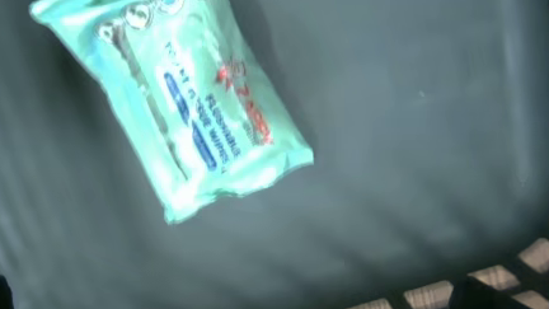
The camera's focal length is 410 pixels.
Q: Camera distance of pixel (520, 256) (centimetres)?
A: Approx. 24.2 cm
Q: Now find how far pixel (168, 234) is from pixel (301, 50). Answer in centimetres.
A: Approx. 12.6 cm
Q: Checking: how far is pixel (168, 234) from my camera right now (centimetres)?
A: Approx. 23.0 cm
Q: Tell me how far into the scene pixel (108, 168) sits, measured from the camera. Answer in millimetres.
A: Approx. 216 mm
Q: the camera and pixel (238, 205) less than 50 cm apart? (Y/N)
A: Y
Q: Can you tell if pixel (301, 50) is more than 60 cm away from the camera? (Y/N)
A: N
